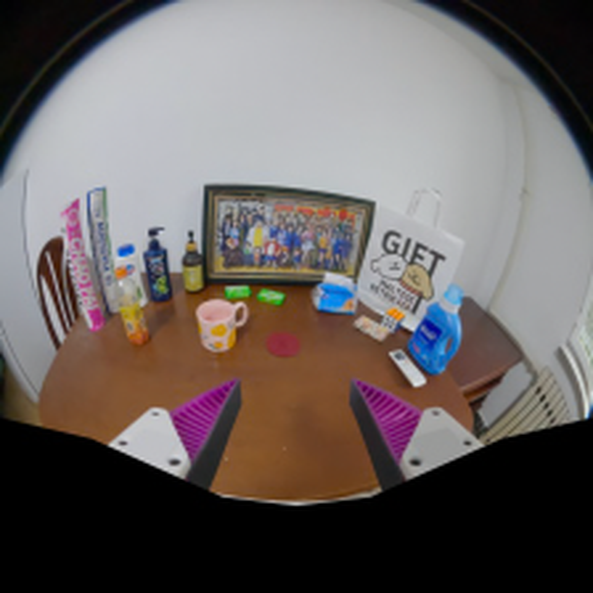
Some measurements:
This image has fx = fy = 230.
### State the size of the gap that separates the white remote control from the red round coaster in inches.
10.2

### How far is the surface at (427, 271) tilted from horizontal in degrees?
87

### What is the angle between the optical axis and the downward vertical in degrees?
59

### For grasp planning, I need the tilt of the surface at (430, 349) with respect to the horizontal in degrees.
83

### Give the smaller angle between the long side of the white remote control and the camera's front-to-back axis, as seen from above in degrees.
22

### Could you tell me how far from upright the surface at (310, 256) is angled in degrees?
9

